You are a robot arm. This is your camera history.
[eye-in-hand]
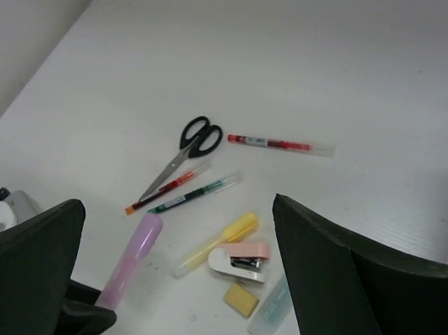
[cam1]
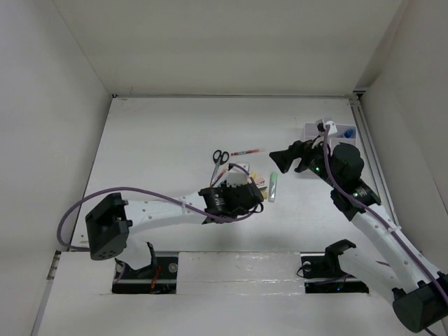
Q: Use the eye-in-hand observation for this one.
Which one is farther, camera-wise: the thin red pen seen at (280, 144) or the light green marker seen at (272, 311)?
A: thin red pen
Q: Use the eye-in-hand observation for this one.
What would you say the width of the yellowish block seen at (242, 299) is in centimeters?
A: 3.3
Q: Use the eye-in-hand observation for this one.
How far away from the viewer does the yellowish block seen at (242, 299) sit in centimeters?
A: 35.3
